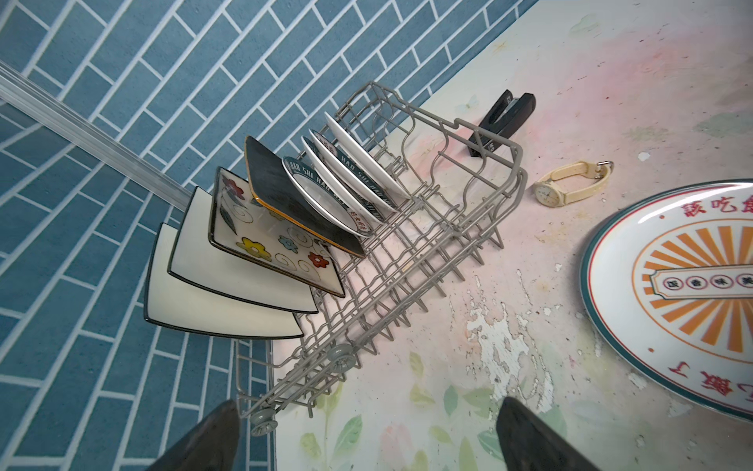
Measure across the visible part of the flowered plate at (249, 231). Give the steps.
Real size ≈ 20.0 cm
Opposite edges: (212, 203), (336, 271)
Size in the image = √((336 − 212)² + (271 − 203)²) = 141 px
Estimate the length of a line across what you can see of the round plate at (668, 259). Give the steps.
Real size ≈ 16.1 cm
Opposite edges: (666, 192), (666, 387)
Size in the image = 387 − 192 = 195 px
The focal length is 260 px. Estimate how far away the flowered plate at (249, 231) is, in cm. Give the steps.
Distance = focal length × real size ÷ size in the image = 260 × 20.0 ÷ 141 = 36.9 cm
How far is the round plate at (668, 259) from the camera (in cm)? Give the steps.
Distance = focal length × real size ÷ size in the image = 260 × 16.1 ÷ 195 = 21.5 cm
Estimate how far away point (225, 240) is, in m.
0.309
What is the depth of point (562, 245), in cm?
28.6
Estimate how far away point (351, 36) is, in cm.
50.8
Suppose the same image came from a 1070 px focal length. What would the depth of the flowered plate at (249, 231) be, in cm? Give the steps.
Distance = focal length × real size ÷ size in the image = 1070 × 20.0 ÷ 141 = 151.8 cm
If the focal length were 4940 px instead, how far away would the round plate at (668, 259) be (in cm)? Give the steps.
Distance = focal length × real size ÷ size in the image = 4940 × 16.1 ÷ 195 = 407.9 cm
